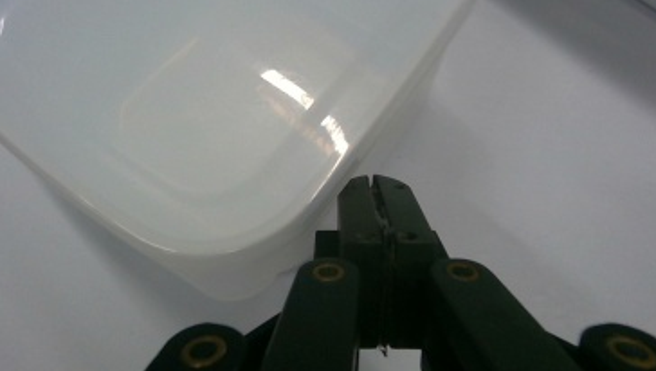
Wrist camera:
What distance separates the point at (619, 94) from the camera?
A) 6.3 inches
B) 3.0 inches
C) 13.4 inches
A
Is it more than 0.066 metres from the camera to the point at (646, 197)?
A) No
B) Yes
B
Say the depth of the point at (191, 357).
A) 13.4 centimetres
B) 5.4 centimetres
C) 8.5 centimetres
B
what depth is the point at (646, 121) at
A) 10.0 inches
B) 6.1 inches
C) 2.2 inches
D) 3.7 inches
B
